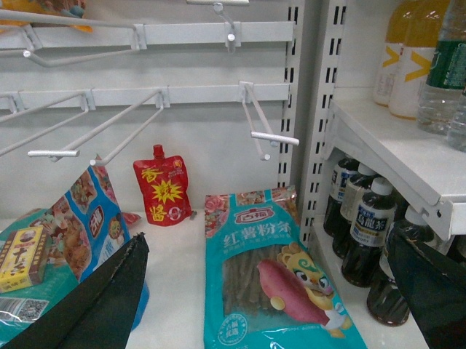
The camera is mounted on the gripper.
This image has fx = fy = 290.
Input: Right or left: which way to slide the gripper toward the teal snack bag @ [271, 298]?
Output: Right
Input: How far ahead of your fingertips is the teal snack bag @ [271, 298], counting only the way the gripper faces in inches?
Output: 7.4 inches
